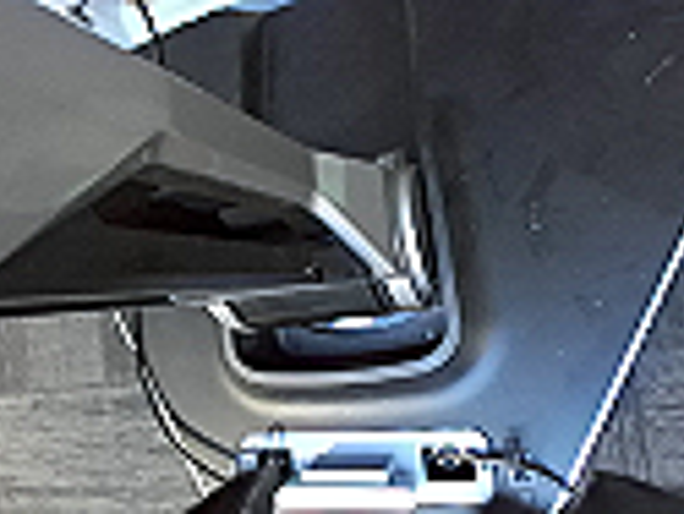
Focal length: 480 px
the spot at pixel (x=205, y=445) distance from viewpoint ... 18 in
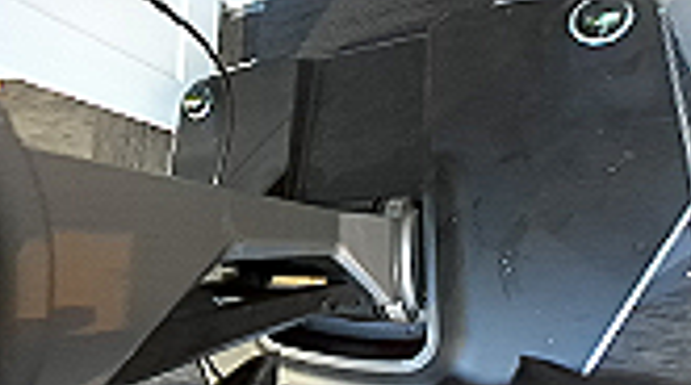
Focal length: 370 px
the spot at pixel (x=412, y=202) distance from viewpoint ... 15 in
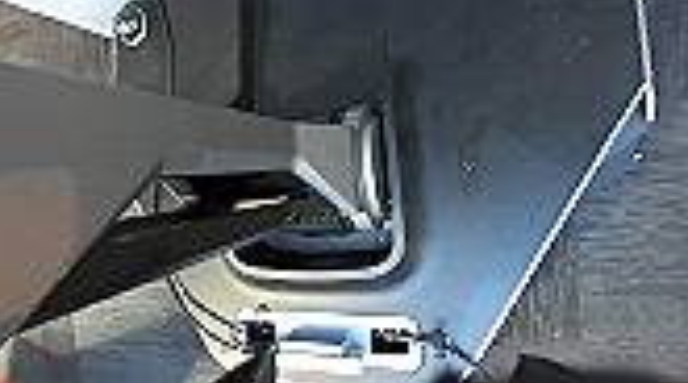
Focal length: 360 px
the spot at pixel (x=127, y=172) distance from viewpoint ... 5 in
